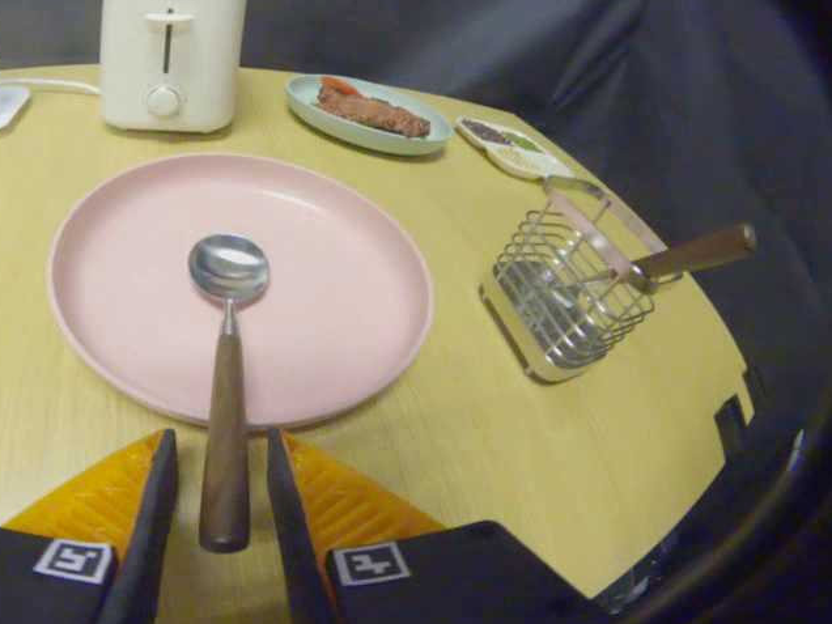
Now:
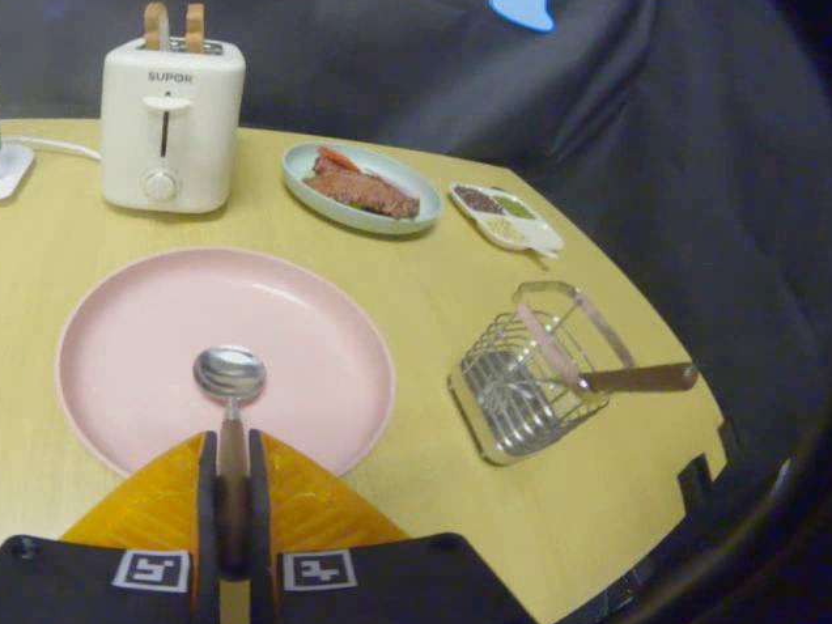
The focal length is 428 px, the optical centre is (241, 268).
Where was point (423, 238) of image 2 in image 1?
[435, 161]
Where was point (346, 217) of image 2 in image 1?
[355, 136]
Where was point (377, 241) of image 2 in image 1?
[389, 161]
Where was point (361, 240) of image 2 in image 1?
[372, 159]
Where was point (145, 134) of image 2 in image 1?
[147, 51]
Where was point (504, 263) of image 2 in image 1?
[518, 189]
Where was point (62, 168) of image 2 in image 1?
[59, 104]
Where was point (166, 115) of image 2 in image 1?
[169, 30]
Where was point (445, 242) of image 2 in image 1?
[457, 167]
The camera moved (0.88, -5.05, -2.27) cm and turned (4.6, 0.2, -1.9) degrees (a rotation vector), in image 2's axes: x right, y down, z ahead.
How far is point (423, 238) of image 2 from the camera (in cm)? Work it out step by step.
Match in image 1: (435, 161)
Lens distortion: too large to triangulate
Depth by eye: about 45.9 cm
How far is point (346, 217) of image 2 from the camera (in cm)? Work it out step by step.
Match in image 1: (355, 136)
Lens distortion: too large to triangulate
Depth by eye: about 42.9 cm
